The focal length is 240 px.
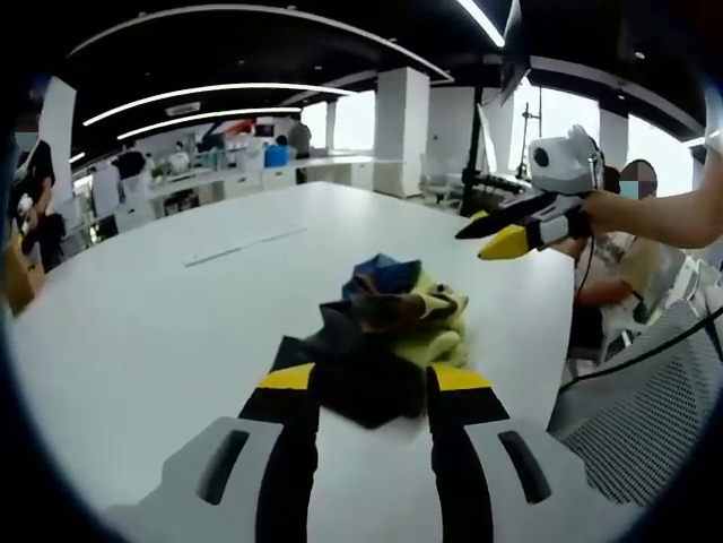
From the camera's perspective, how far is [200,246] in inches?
17.97

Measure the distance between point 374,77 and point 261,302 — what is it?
5033 millimetres

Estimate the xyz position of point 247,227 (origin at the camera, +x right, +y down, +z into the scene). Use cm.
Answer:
(-31.8, -10.2, 55.4)

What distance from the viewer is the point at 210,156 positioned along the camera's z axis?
4.23 metres

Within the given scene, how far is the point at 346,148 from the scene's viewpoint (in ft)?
16.68

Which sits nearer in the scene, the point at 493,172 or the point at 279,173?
the point at 493,172

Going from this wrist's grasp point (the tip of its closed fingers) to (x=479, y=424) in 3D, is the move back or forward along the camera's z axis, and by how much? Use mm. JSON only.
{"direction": "back", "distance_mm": 64}

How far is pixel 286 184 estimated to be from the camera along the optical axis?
231.1cm

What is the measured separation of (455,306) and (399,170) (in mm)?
3757

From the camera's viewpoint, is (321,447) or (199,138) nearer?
(321,447)

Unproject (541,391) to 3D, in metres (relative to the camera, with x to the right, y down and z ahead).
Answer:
(0.176, 0.128, 0.177)

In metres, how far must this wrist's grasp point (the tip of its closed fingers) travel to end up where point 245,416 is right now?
0.07

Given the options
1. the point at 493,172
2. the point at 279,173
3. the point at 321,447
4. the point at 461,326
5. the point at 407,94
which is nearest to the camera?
the point at 321,447

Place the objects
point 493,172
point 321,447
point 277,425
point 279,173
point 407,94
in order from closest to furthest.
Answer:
point 277,425 < point 321,447 < point 493,172 < point 279,173 < point 407,94

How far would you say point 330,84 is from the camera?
13.230ft

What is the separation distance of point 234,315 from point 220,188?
2.33 metres

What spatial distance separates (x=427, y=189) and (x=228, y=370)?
335.4 centimetres

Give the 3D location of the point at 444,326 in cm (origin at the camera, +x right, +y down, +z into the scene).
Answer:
(6.5, 5.2, 20.4)

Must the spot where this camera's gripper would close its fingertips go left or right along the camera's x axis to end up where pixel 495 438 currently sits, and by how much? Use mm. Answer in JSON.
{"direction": "right", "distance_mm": 40}

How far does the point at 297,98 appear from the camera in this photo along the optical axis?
4753mm

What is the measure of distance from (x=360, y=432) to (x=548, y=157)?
0.32m

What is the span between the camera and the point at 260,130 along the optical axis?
4153mm

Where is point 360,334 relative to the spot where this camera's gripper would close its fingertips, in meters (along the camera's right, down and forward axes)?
(-0.006, 0.005, 0.072)

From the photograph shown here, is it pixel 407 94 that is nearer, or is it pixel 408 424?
pixel 408 424

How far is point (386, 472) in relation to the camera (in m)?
0.13

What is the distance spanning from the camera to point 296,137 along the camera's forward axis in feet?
12.29

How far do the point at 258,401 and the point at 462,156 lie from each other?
15.263ft
